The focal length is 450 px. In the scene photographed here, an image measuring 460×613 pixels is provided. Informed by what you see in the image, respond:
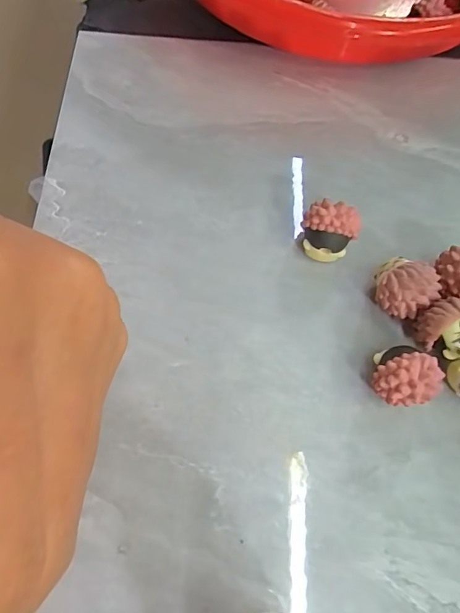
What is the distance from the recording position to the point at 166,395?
0.147m

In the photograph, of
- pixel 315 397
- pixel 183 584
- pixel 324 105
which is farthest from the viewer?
pixel 324 105

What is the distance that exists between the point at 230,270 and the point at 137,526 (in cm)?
8.9

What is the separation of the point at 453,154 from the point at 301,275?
0.290ft

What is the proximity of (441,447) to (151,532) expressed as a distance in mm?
94

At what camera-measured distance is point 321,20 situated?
0.546ft

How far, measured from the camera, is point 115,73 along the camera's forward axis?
19.9 centimetres

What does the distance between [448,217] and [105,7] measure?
0.607ft

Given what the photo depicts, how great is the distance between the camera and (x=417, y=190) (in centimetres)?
18.1

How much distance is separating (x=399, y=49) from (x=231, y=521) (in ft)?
0.618

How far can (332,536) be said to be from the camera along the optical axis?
0.439 feet

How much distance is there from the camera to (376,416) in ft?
0.482

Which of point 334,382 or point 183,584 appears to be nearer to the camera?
point 183,584

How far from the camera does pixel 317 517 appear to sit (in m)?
0.135

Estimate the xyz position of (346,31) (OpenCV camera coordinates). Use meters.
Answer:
(0.044, -0.105, 0.171)

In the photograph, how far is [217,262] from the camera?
16.5 centimetres

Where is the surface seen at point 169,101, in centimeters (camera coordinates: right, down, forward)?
(-2.6, -8.8, 19.3)

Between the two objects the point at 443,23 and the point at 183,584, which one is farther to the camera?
the point at 443,23

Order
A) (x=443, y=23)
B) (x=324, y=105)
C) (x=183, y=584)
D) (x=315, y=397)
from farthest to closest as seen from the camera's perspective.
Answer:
1. (x=324, y=105)
2. (x=443, y=23)
3. (x=315, y=397)
4. (x=183, y=584)

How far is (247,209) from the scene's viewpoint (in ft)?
0.571

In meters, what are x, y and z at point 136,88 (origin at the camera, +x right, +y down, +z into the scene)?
(-0.040, -0.095, 0.196)

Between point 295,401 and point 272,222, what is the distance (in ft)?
0.228

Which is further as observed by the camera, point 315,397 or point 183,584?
point 315,397
